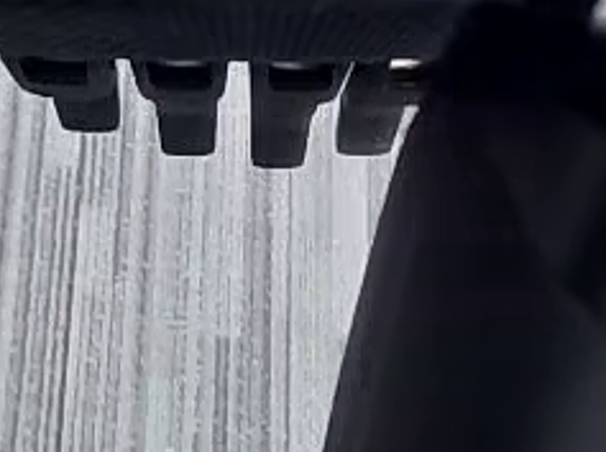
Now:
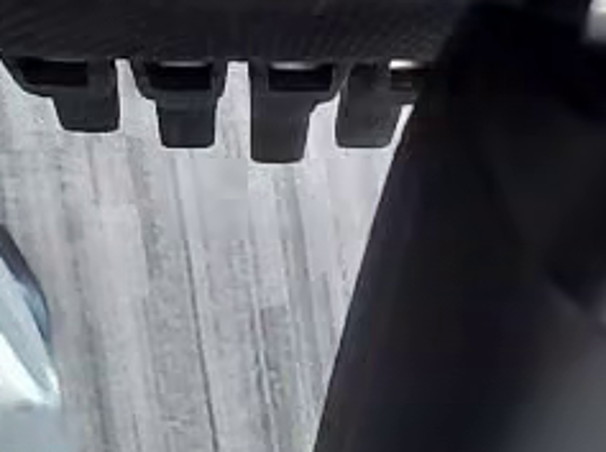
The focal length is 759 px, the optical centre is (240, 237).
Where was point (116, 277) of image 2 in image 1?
out of view
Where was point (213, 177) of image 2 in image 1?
out of view
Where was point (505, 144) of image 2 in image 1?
on the gripper
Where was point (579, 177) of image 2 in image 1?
on the gripper
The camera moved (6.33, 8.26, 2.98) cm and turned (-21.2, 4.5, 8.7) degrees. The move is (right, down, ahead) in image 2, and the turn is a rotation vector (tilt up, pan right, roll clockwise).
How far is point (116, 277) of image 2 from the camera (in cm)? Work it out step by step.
Match in image 1: out of view, so can't triangulate
Depth by eye ≈ 59.2 cm
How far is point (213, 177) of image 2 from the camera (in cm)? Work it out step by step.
Match in image 1: out of view, so can't triangulate
Depth by eye ≈ 60.8 cm
